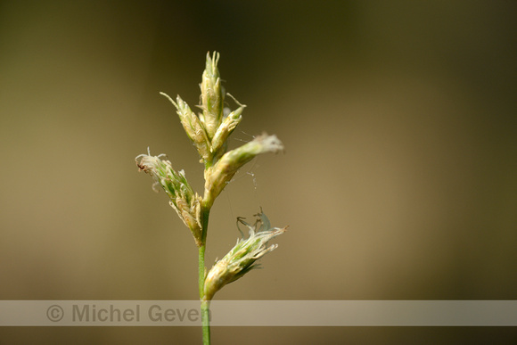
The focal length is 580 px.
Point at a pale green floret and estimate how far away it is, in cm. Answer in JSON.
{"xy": [175, 191], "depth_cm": 5.2}
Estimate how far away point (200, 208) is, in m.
0.05
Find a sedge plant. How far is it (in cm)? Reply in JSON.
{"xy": [216, 180], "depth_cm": 5.1}
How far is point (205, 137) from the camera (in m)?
0.05
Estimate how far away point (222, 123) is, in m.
0.05
